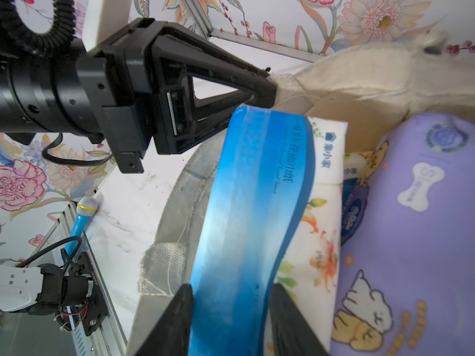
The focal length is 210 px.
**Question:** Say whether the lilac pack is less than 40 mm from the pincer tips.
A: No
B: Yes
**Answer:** A: No

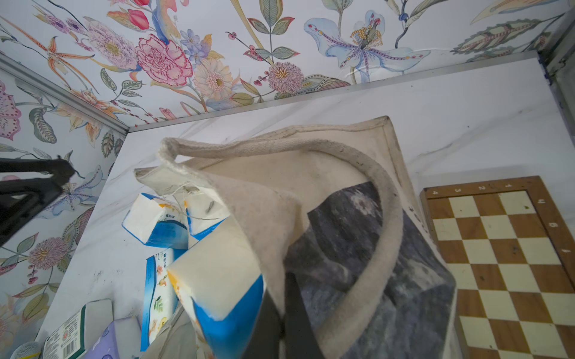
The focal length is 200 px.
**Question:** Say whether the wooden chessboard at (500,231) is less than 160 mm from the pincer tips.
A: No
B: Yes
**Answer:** A: No

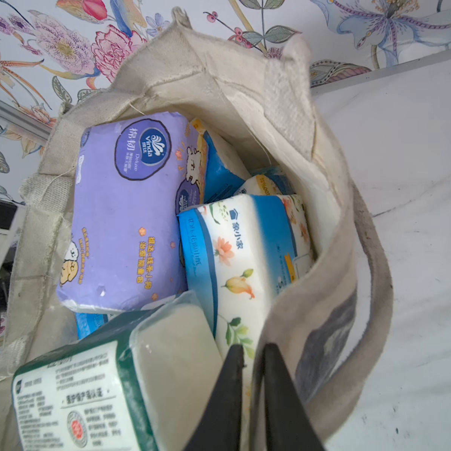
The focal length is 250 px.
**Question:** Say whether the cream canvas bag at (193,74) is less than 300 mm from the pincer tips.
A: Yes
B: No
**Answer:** A: Yes

